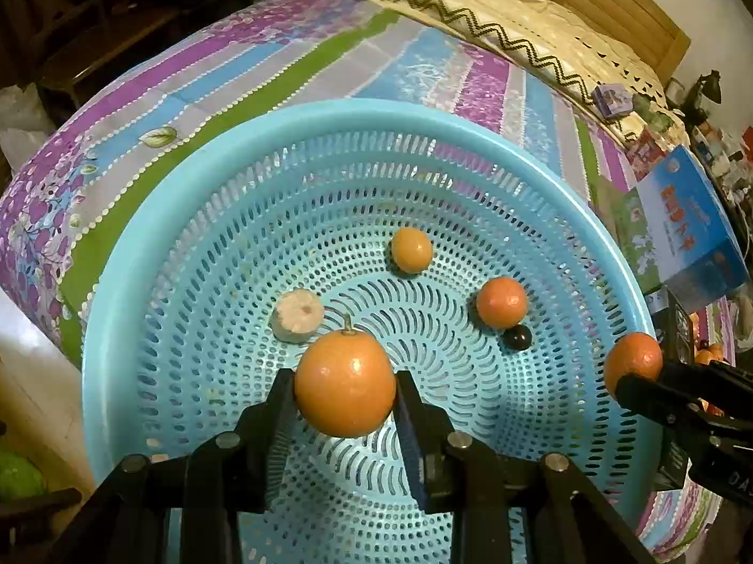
- Give your best guess for how wide the small yellow-orange fruit at pixel 412,249 is. Roughly is fine. Spell it out.
- Three centimetres.
- Is it the blue basket or the small dark fruit at pixel 516,336 that's farther from the camera?
- The small dark fruit.
- Give the depth of the small yellow-orange fruit at pixel 412,249 relative to the camera. Roughly is fine. Spell it out.
- Twenty-five centimetres.
